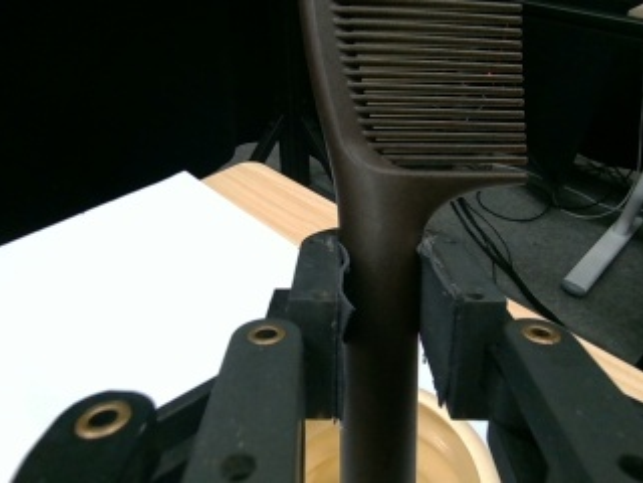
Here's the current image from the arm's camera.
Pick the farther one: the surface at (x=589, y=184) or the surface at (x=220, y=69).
The surface at (x=589, y=184).
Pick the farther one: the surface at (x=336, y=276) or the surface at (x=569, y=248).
The surface at (x=569, y=248).
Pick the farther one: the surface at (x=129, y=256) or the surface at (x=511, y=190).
The surface at (x=511, y=190).
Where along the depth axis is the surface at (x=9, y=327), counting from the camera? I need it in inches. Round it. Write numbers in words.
Fourteen inches.
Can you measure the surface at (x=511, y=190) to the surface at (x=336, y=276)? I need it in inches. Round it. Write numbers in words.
Sixty-nine inches.
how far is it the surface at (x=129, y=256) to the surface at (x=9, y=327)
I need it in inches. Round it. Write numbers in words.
Four inches.
